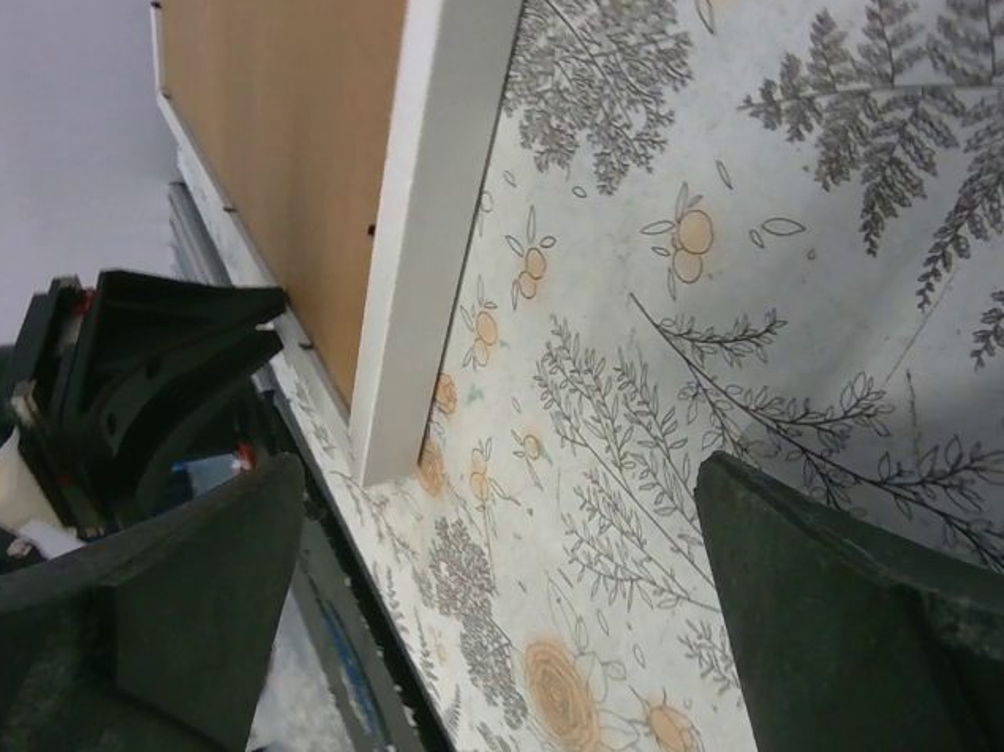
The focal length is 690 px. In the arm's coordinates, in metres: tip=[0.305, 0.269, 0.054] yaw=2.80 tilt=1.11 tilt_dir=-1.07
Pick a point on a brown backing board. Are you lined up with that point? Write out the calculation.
Brown backing board: pixel (277, 57)
Spot straight below the gripper: (651, 428)
Gap right in the image ≈ -0.227 m
Gap up in the image ≈ 0.126 m
Image right, in the arm's axes = (cos(yaw), sin(yaw)) = (cos(2.80), sin(2.80)) = (-0.942, 0.335)
Image up, in the arm's axes = (-sin(yaw), cos(yaw)) = (-0.335, -0.942)
Move = gap right * image right + gap up * image up = -0.227 * (-0.942, 0.335) + 0.126 * (-0.335, -0.942) = (0.172, -0.195) m
New position = tip + move = (0.305, 0.269) + (0.172, -0.195) = (0.477, 0.074) m
Distance to move = sqrt(0.172^2 + (-0.195)^2) = 0.260 m
Lined up (within 0.02 m)? 0.260 >= 0.02, so no
